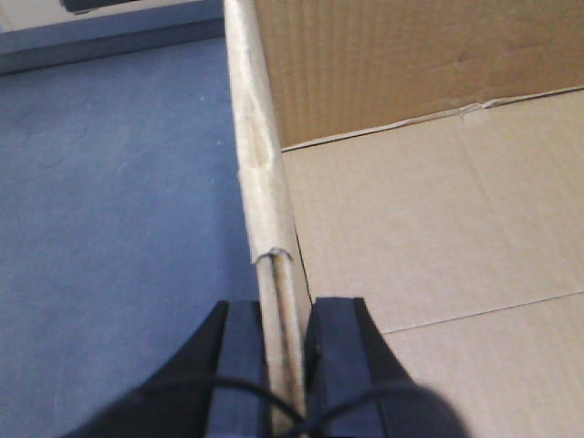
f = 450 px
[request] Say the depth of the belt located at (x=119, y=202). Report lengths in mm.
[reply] Roughly 636 mm from the viewpoint.
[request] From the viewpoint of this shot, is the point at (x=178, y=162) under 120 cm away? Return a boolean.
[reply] true
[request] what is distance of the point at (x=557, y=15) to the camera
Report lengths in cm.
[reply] 27.8 cm.
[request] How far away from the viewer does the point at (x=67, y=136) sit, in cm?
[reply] It's roughly 73.5 cm from the lens.
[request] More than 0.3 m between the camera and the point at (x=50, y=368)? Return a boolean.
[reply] true
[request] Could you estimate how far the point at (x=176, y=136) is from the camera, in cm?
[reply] Roughly 68.7 cm.
